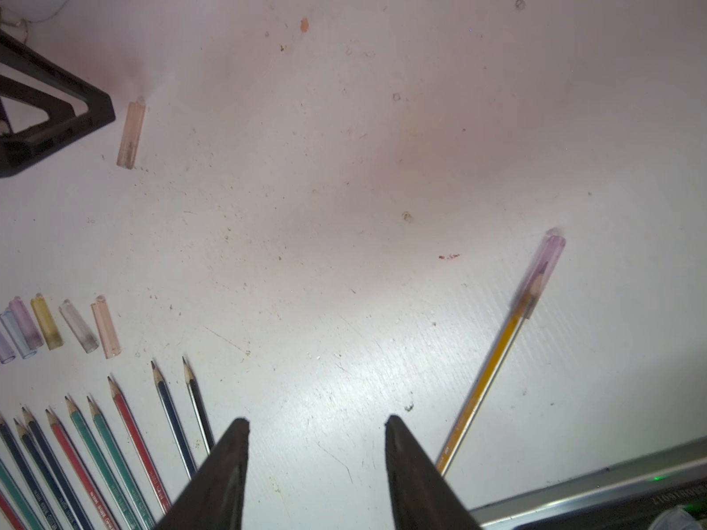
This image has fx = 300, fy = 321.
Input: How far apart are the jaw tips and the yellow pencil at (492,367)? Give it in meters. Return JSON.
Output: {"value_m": 0.154}
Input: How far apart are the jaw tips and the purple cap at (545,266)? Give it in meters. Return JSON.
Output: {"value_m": 0.174}
